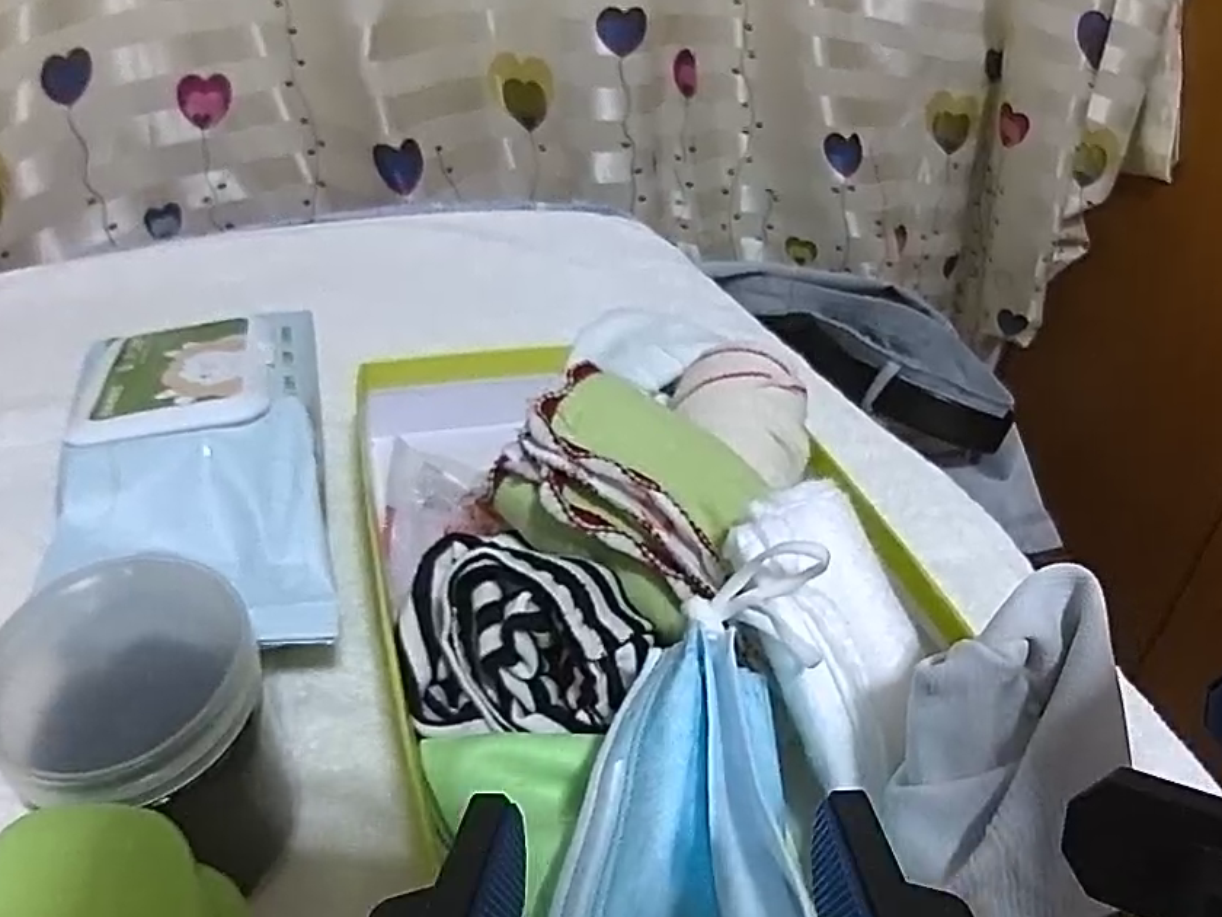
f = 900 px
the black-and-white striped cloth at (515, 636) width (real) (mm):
45
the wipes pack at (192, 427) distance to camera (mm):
220
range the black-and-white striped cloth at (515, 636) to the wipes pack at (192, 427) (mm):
110
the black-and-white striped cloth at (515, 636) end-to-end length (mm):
66
